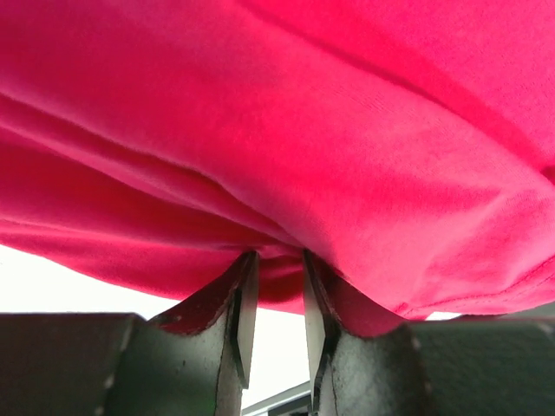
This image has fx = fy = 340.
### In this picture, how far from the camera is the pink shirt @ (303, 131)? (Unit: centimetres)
Looks like 10.3 cm.

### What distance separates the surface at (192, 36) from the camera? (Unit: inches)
Roughly 3.2 in.

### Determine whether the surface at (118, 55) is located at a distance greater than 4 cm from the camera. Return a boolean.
true

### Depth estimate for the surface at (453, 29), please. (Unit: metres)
Roughly 0.087 m.

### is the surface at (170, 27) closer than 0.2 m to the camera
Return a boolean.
true

